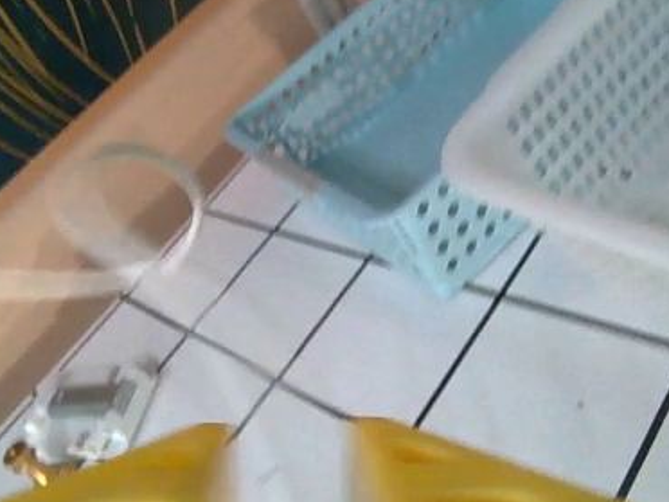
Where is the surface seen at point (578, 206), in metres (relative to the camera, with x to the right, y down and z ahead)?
(0.092, -0.017, 0.277)

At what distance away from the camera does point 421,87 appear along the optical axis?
0.573 metres

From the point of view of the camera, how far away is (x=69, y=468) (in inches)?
17.79

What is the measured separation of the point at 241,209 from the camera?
1.911ft

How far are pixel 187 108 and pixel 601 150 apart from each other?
0.415 meters

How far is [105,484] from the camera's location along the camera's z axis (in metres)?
0.073

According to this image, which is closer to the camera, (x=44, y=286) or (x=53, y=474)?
(x=53, y=474)

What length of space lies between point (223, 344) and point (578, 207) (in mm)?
276

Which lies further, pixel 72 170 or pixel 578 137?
pixel 72 170

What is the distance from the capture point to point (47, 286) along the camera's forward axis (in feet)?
2.018

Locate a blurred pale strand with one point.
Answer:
(132,189)

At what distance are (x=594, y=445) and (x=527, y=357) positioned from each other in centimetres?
5.7

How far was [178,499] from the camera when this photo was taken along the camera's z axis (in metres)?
0.070

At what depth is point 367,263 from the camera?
469 millimetres

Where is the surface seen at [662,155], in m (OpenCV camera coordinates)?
(0.178, -0.053, 0.399)

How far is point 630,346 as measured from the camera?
13.72 inches

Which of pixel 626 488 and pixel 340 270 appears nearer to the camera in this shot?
pixel 626 488

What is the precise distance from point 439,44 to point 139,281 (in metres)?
0.316
